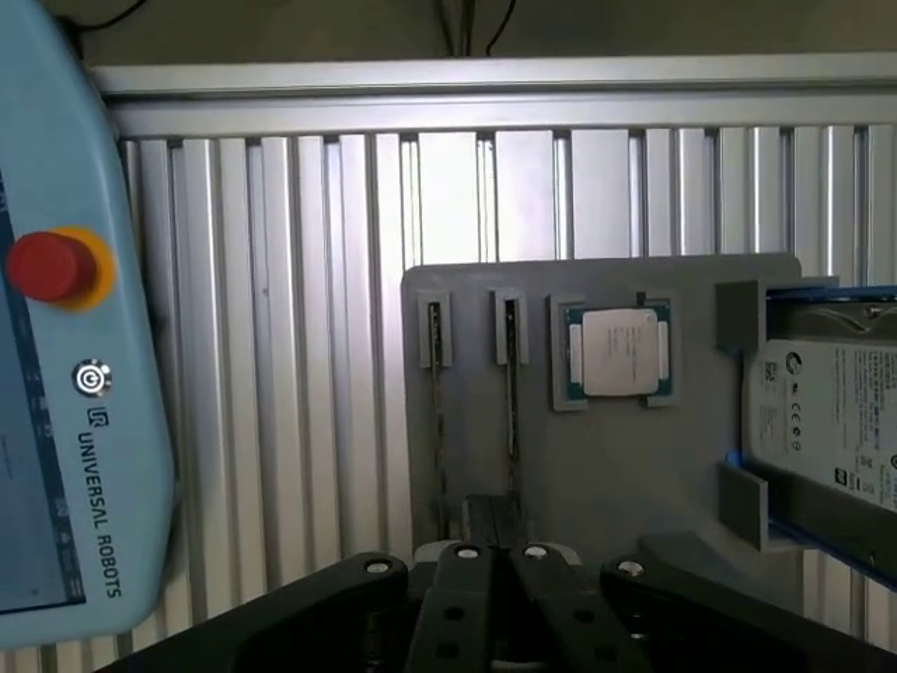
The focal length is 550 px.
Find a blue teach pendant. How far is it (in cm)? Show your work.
Location: (70, 422)
Opposite edges: (87, 79), (87, 637)
Apparent size = 637 - 79 = 558 px
Actual size: about 25.7 cm
Distance = focal length * actual size / apparent size = 550 * 25.7 / 558 = 25.3 cm
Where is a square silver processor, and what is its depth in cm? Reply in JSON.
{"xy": [620, 352], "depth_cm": 27.1}
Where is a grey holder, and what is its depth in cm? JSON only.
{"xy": [603, 478], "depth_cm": 28.6}
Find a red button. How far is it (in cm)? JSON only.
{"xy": [49, 268], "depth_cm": 22.1}
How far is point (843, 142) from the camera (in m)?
0.291
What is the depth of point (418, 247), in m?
0.289
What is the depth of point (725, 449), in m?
0.287
